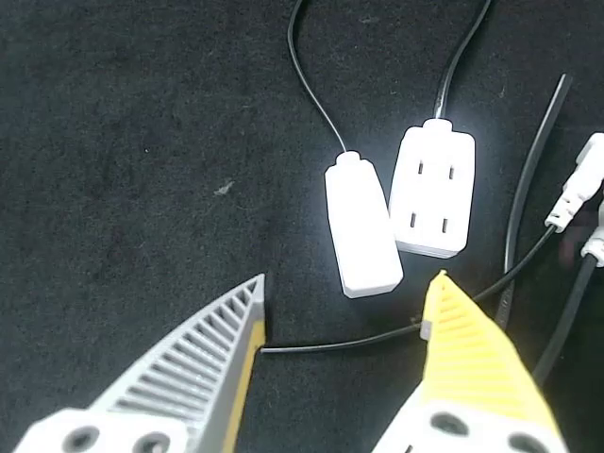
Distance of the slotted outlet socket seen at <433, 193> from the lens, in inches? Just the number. 6.3
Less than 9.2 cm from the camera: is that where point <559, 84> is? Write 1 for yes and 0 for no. 0
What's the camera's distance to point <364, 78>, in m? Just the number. 0.192
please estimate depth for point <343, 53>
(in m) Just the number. 0.196
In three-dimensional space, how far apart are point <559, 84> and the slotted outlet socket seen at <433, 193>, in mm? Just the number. 84
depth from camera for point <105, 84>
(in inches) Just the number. 7.9
